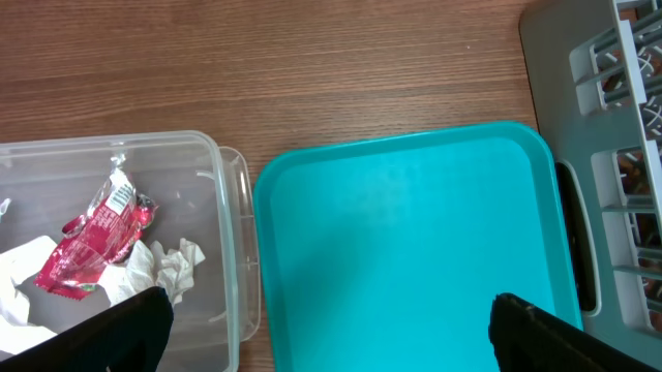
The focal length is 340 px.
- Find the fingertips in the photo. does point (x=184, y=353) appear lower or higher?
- In the photo, point (x=184, y=353) appears lower than the fingertips.
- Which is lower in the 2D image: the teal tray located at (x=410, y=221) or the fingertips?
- In the 2D image, the fingertips appear lower than the teal tray located at (x=410, y=221).
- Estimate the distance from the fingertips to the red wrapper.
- roughly 28.8 cm
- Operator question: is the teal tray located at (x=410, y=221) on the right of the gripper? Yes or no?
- Yes
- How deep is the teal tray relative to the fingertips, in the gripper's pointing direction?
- 22.2 cm along the approach axis.
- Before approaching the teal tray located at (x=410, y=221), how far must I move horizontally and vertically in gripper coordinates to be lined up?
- Go 8.0 cm right and 11.1 cm down.
